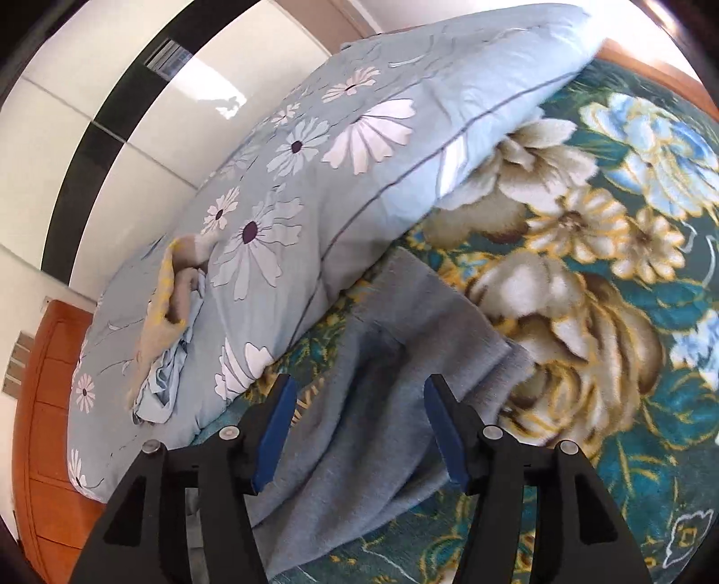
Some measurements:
Q1. What depth does the camera see the spot at pixel 271,163 at?
1. 82 cm 2. 50 cm 3. 31 cm 4. 135 cm
A1. 2

Q2. How much more depth does the spot at pixel 130,215 have than the spot at pixel 457,152?
1. 58 cm 2. 84 cm
A2. 2

Q3. Kindly provide the distance between the spot at pixel 272,217 and the spot at pixel 457,152.
1. 23 cm 2. 43 cm
A3. 1

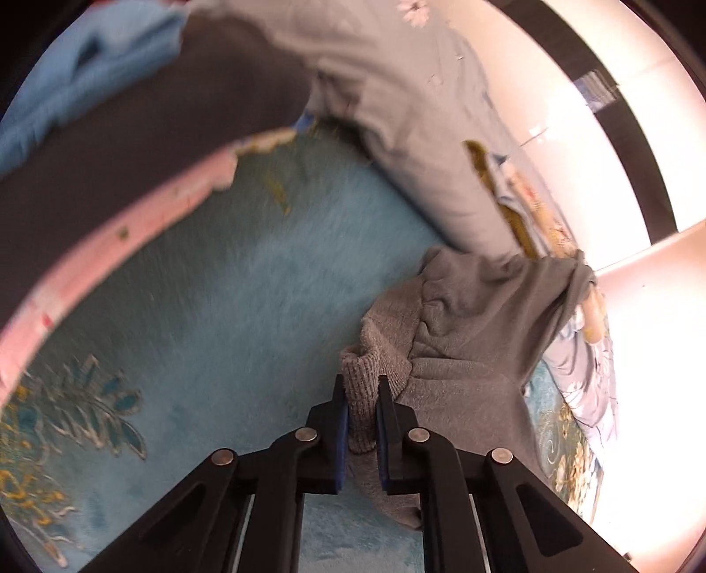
Q4. What depth does the camera see the spot at pixel 369,511 at?
1. 39 cm 2. 13 cm 3. 27 cm 4. 19 cm
A4. 4

Q5. How much more depth does the spot at pixel 353,138 have than the spot at pixel 299,338?
1. 31 cm 2. 11 cm 3. 19 cm 4. 52 cm
A5. 2

Q6. Kindly provide the distance between the spot at pixel 327,196 and the spot at pixel 299,338.
1. 15 cm 2. 26 cm 3. 9 cm
A6. 1

